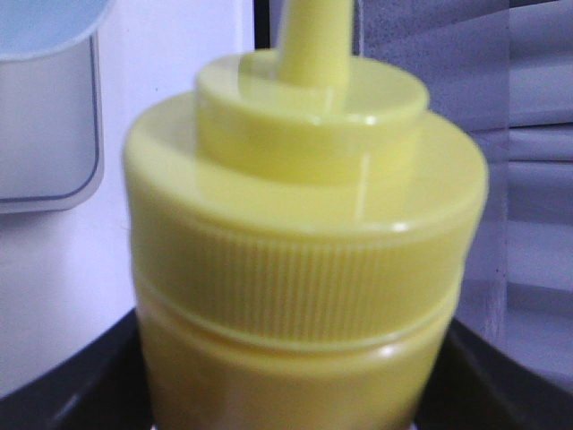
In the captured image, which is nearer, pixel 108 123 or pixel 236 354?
pixel 236 354

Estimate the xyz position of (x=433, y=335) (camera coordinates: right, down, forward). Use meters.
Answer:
(0.025, 0.022, 0.074)

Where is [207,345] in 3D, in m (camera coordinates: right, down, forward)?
(-0.011, 0.021, 0.065)

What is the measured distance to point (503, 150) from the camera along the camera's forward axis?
0.77m

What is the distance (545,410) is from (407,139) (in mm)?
44

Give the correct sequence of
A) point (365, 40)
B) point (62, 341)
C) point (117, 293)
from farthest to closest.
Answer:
point (365, 40) > point (117, 293) > point (62, 341)

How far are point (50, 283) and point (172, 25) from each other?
174mm

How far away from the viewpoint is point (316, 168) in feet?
0.20

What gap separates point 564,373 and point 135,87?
34.79 inches

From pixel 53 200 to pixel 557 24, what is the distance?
0.89 m

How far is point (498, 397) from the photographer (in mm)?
67

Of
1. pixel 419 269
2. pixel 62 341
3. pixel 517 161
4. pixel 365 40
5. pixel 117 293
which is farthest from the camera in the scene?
pixel 517 161

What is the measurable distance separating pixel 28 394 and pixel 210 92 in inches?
2.04

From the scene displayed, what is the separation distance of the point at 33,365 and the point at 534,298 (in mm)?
865

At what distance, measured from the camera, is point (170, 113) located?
0.08 metres

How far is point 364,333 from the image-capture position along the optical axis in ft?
0.21

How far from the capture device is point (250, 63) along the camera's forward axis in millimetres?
75

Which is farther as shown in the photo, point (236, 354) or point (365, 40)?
point (365, 40)

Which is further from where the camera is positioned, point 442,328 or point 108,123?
point 108,123

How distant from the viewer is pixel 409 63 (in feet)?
1.22

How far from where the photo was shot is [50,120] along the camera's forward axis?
7.38 inches

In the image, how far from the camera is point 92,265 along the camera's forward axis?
9.58 inches

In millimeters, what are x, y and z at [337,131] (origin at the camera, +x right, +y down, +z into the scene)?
(7, -10, 61)
